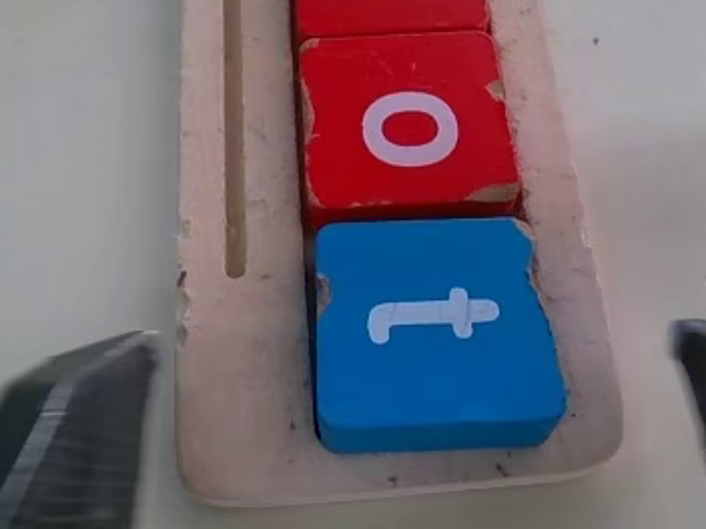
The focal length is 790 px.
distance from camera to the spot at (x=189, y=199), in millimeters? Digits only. 119
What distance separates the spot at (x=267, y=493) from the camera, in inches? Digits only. 4.0
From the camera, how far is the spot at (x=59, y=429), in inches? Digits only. 2.7
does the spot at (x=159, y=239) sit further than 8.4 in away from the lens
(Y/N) N
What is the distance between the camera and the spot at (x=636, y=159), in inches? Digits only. 4.9
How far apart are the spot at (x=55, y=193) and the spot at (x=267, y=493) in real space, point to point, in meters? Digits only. 0.058
